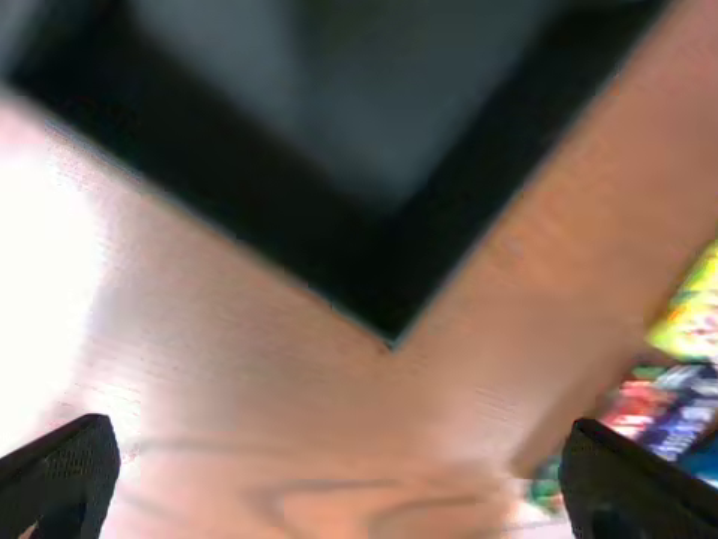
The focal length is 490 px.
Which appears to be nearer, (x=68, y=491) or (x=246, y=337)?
(x=68, y=491)

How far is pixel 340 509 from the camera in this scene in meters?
0.362

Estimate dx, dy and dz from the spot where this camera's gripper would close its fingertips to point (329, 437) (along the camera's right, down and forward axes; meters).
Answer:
(-0.015, 0.082, 0.238)

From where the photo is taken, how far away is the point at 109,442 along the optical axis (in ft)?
0.304

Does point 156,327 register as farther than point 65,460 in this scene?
Yes

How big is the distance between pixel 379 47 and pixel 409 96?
3.0 cm

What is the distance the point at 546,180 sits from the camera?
31.0 centimetres

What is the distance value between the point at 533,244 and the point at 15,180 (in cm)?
29.6

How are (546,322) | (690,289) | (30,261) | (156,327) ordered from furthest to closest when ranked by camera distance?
(690,289)
(546,322)
(156,327)
(30,261)

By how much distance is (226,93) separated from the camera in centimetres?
23.5

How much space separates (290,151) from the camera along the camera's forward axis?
25.5 centimetres

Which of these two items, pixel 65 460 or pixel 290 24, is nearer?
pixel 65 460

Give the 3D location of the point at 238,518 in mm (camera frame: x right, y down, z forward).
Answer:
(-85, 176, 337)

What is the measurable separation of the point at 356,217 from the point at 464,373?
5.69 inches

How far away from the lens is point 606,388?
15.67 inches

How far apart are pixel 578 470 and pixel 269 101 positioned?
0.696 feet

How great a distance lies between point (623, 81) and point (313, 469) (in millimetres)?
321

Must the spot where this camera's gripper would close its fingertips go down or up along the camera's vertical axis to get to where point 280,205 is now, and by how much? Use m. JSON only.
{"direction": "up", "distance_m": 0.068}

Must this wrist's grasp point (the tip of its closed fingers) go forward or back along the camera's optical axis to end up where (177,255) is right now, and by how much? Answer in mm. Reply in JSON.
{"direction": "forward", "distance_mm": 161}

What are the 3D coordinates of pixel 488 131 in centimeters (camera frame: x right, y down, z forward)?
(6.9, -7.4, 26.5)

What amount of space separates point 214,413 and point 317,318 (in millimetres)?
89

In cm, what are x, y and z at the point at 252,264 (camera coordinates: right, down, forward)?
(-6.0, -0.3, 27.1)

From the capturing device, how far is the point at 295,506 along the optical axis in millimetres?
348

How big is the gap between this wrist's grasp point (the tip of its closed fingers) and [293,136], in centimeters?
19.0

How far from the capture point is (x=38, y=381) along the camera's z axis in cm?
25.8

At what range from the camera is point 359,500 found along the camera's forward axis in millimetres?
365

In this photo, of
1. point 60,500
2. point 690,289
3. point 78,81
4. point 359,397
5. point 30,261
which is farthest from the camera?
point 690,289
